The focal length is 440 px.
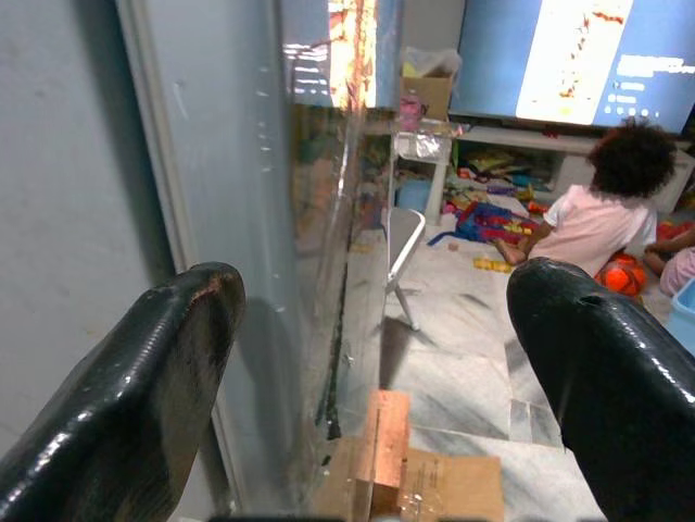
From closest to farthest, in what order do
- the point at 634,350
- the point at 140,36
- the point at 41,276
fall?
the point at 634,350, the point at 140,36, the point at 41,276

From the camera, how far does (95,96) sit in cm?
9.7

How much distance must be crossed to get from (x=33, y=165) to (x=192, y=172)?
0.133 feet

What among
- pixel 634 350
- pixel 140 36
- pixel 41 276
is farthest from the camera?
pixel 41 276

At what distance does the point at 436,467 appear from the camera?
0.973 meters

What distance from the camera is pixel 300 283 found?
0.426ft

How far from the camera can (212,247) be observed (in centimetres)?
10.8

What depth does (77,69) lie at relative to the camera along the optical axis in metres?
0.094

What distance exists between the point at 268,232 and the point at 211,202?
0.015 meters

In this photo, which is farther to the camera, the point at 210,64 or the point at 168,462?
the point at 210,64

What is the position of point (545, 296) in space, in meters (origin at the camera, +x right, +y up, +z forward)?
(0.039, -0.007, 0.087)

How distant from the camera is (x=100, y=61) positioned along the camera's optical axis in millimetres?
95

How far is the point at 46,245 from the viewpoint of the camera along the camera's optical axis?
115 millimetres

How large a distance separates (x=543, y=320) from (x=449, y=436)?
3.450ft

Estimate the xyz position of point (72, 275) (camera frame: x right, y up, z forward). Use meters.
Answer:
(-0.074, -0.004, 0.117)

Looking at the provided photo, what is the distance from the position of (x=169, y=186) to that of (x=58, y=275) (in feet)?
0.152

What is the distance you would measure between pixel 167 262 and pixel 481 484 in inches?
39.37

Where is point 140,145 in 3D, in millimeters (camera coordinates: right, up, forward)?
(-49, 27, 102)

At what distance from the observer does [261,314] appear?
0.405 feet

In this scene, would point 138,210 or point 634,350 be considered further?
point 138,210

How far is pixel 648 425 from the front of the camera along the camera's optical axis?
61 millimetres

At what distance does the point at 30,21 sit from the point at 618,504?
0.139m

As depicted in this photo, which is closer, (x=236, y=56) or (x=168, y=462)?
(x=168, y=462)
